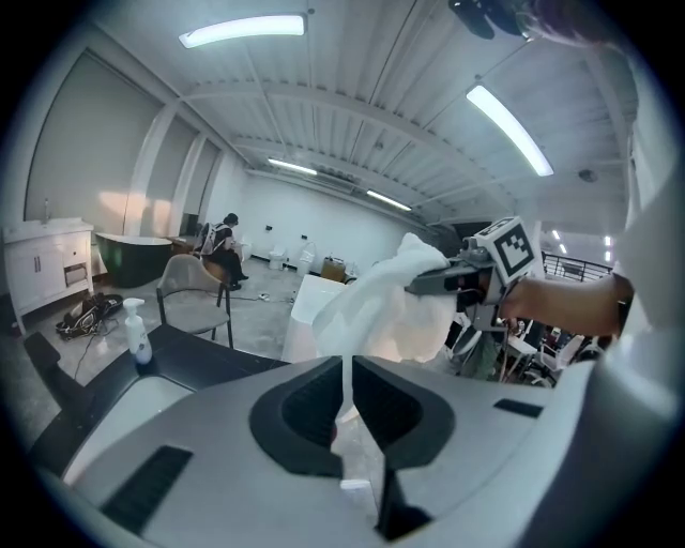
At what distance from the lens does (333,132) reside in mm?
2817

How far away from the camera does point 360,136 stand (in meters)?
2.80

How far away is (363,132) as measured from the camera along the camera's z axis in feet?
8.64

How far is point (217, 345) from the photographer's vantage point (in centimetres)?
45.7

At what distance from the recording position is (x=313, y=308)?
1.52 meters

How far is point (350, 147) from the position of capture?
327.1 centimetres

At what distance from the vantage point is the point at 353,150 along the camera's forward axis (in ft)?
11.02

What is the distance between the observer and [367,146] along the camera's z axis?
3081mm

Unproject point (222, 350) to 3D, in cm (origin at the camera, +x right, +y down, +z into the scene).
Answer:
(-45.0, 23.2, 44.6)

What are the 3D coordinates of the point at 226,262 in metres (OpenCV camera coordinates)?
(-2.471, -0.378, 2.687)

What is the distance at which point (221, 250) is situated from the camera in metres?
2.50
